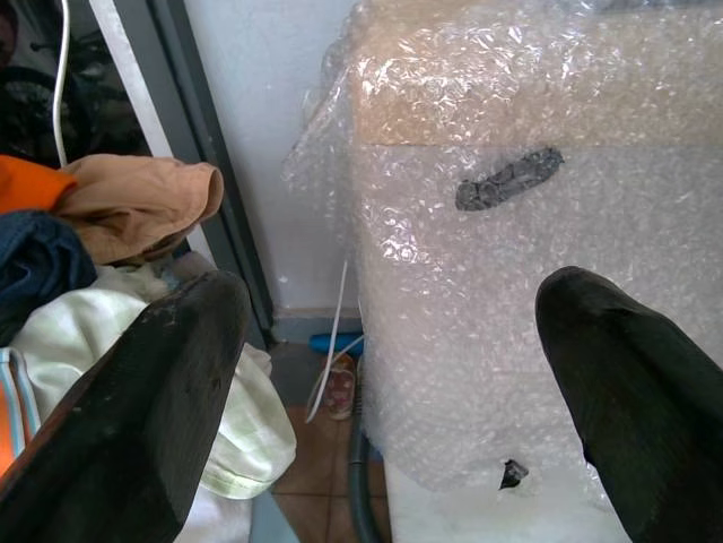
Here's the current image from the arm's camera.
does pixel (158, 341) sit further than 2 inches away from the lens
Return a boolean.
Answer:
True
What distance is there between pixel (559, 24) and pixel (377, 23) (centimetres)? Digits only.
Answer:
8.6
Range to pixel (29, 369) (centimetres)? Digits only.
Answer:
23.8
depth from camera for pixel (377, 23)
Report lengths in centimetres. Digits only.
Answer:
22.8
